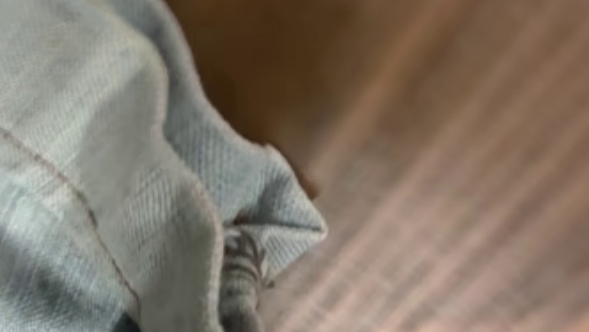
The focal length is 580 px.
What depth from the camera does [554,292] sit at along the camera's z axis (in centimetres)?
9.4

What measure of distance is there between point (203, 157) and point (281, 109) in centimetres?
1.3

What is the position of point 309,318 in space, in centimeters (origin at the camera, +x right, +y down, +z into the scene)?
(0.2, 2.4, 9.7)

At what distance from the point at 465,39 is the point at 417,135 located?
0.046 feet

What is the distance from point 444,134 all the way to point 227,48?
0.031 meters

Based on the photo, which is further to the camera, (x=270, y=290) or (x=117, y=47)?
(x=270, y=290)

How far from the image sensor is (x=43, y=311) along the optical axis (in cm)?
9.0

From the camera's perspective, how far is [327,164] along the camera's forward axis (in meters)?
0.083

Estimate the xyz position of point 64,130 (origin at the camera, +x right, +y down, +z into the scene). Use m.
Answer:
(-0.033, -0.005, 0.078)

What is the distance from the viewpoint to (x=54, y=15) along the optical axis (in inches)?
2.80

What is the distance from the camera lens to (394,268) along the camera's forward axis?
0.092 metres

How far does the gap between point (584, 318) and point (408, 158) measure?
3.9 cm

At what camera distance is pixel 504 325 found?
0.321ft

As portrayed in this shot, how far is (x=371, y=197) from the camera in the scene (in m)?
0.086

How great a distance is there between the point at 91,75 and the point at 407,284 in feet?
0.186

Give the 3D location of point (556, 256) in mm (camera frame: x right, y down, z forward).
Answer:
(37, 13, 91)

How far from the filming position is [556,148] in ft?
0.269

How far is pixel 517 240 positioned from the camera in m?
0.090
